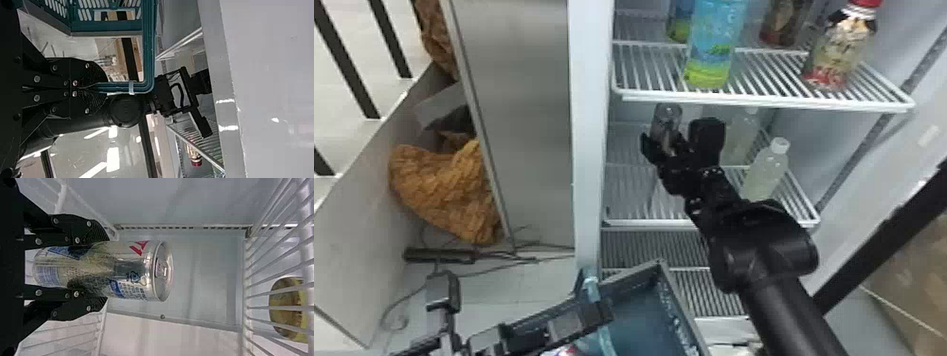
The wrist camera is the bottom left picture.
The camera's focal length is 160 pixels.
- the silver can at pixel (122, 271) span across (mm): 50
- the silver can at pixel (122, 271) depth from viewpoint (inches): 5.1
